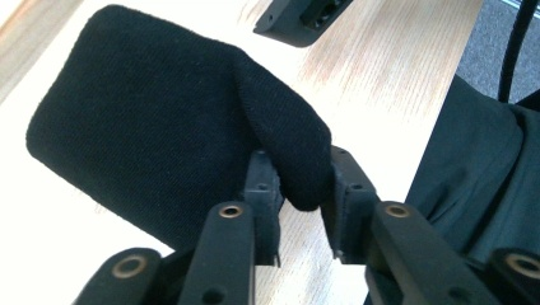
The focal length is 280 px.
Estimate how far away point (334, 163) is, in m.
0.09
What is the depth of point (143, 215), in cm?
9.2
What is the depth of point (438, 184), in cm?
21.2
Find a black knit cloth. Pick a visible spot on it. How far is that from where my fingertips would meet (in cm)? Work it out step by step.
Where the fingertips would meet: pixel (293, 170), depth ≈ 11.4 cm
Black knit cloth: pixel (162, 106), depth ≈ 9.1 cm
Ahead = object depth - fingertip depth = 9.1 - 11.4 = -2.3 cm
Right of the fingertips ≈ -4.5 cm
Down from the fingertips ≈ -2.3 cm
Straight-line distance = sqrt(ahead^2 + right^2 + down^2) = sqrt((-2.3)^2 + (-4.5)^2 + (-2.3)^2) = 5.6 cm
